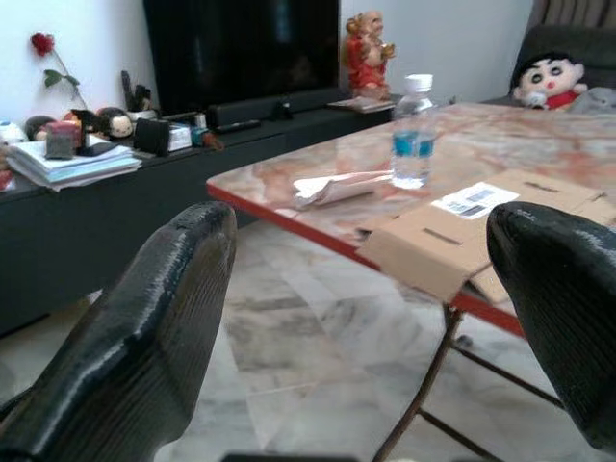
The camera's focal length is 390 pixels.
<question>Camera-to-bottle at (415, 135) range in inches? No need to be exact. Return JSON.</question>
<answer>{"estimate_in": 19}</answer>
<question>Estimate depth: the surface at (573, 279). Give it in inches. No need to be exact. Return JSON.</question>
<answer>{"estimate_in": 3}</answer>
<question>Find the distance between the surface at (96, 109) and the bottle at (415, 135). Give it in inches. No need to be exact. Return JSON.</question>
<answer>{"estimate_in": 48}</answer>
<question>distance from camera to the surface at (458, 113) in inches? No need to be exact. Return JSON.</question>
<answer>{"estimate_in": 37}</answer>
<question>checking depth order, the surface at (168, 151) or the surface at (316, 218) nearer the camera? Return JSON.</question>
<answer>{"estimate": "surface at (316, 218)"}</answer>
